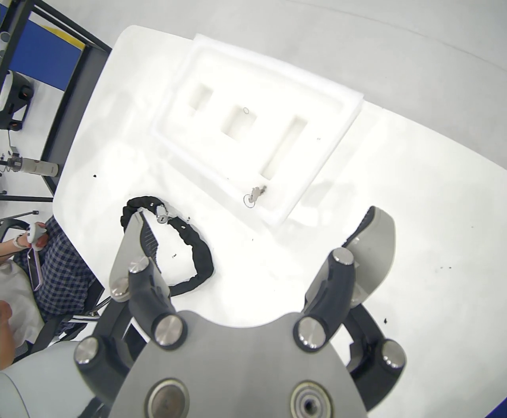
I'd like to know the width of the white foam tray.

0.211 m.

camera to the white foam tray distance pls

0.245 m.

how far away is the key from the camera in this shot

0.275 m.

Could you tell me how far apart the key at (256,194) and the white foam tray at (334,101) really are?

0.164 m.

